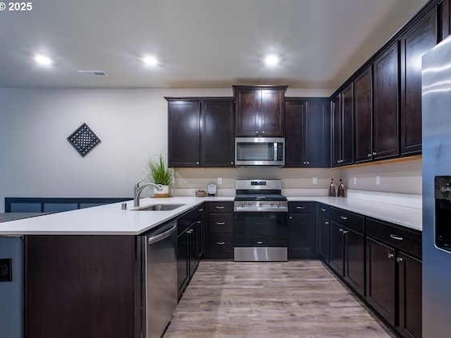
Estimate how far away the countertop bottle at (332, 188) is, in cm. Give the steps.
Endpoints: (332, 178), (332, 196)
Actual size ≈ 30.0 cm
Size in pixels = 196 − 178 = 18 px
Focal length ≈ 220 px
Depth = focal length × actual size ÷ size in pixels = 220 × 30.0 ÷ 18 = 366.7 cm
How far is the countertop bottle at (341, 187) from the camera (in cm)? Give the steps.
Endpoints: (341, 178), (341, 197)
Actual size ≈ 30.0 cm
Size in pixels = 197 − 178 = 19 px
Depth = focal length × actual size ÷ size in pixels = 220 × 30.0 ÷ 19 = 347.4 cm
